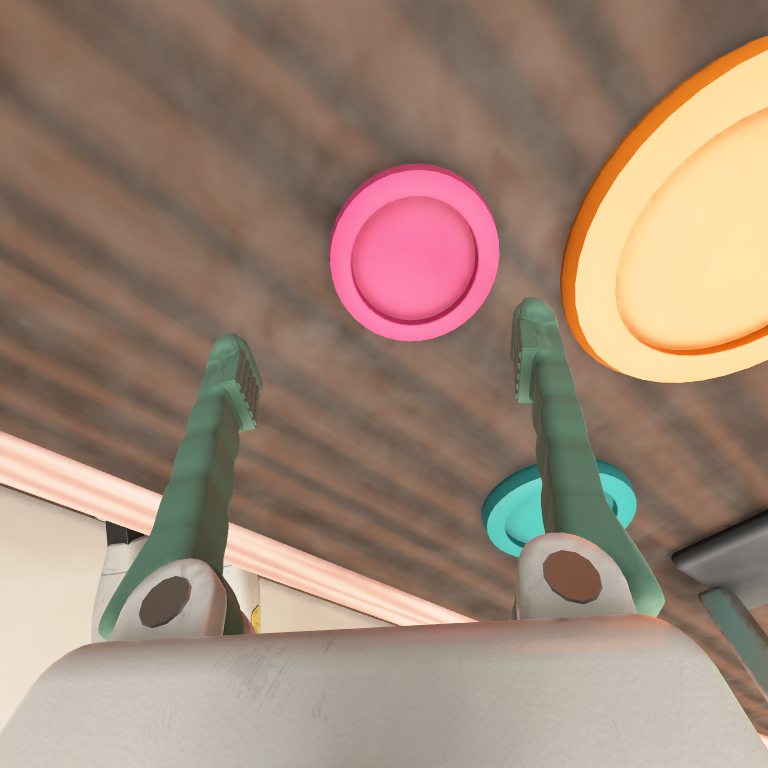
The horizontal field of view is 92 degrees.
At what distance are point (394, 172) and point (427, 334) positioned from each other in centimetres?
8.8

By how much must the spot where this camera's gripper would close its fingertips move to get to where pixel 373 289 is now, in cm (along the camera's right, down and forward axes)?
(-0.4, -3.7, 3.9)

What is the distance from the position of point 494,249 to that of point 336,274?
86 mm

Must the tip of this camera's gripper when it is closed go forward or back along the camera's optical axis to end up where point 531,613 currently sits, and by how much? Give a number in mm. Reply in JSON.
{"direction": "back", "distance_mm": 115}

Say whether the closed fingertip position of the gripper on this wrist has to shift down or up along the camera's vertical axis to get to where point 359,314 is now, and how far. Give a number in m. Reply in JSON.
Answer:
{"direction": "up", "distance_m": 0.023}

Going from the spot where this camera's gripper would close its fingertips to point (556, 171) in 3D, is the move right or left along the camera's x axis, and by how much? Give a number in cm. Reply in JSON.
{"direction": "right", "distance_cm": 9.0}

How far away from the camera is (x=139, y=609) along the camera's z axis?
7.0 centimetres

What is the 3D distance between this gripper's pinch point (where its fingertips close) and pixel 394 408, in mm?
105

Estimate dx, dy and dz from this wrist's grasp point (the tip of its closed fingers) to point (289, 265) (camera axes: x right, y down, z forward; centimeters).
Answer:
(-5.3, -5.1, 3.8)

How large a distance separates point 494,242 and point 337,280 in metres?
0.09

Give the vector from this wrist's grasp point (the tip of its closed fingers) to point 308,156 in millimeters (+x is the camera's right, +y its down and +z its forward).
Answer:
(-36, -96, 8)

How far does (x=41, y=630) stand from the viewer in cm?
127.5

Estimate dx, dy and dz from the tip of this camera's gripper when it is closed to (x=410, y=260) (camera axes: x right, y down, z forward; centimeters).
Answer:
(1.7, -5.1, 2.9)

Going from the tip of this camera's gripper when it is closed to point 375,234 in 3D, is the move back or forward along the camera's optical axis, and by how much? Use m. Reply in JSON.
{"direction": "forward", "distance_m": 0.022}

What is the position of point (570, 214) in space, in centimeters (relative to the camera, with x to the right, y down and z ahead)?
(10.1, -9.2, 19.8)

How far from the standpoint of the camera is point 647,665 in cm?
4.5

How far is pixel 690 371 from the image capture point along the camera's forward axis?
0.24 meters

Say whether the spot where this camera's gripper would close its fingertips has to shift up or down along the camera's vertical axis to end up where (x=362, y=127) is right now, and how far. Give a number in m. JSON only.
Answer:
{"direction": "up", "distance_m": 0.105}

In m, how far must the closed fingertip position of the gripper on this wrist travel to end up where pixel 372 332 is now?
0.07

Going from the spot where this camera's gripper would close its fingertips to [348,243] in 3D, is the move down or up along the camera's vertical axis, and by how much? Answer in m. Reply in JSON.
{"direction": "up", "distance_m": 0.056}
